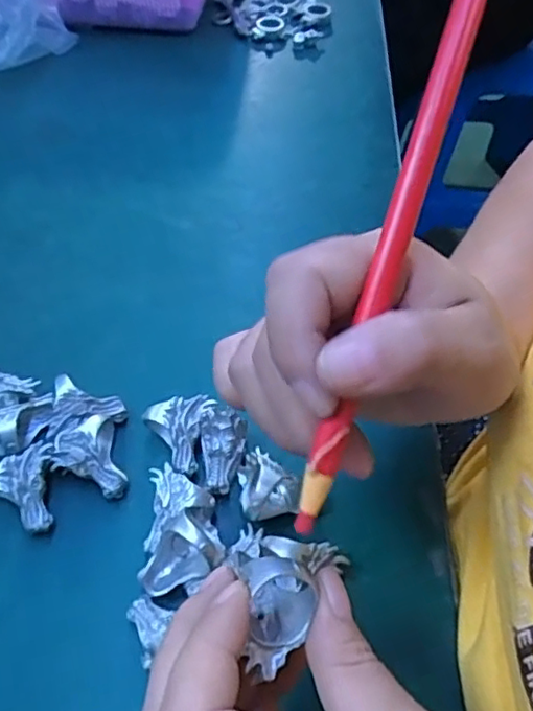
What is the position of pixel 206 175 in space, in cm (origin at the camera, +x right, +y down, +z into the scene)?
(-4.4, -13.1, 44.4)

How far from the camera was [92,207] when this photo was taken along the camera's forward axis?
0.429 meters

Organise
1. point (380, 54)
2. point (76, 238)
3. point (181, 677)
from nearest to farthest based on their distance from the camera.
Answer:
point (181, 677)
point (76, 238)
point (380, 54)

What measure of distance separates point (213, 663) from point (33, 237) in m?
0.322

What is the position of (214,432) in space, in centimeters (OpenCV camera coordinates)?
(-2.5, 3.6, 30.1)

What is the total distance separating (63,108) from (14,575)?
366 mm

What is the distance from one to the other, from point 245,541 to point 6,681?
110 mm

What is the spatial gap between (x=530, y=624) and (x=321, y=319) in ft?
0.369

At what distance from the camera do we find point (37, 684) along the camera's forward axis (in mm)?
260

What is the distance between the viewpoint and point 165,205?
16.84 inches

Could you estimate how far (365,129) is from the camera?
0.468m

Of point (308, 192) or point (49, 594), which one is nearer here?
point (49, 594)

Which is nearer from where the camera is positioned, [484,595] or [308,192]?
[484,595]

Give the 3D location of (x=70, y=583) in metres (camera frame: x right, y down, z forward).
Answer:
(-0.086, 0.099, 0.279)

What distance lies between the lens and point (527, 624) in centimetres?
20.0

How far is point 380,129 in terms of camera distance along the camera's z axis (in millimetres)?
465

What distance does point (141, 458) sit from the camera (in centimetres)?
31.8

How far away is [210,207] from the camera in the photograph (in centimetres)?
42.6

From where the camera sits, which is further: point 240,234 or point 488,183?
point 488,183

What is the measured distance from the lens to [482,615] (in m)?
0.256

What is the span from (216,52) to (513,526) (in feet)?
1.476

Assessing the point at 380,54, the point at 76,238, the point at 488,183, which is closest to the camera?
the point at 76,238

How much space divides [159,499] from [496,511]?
0.142 metres
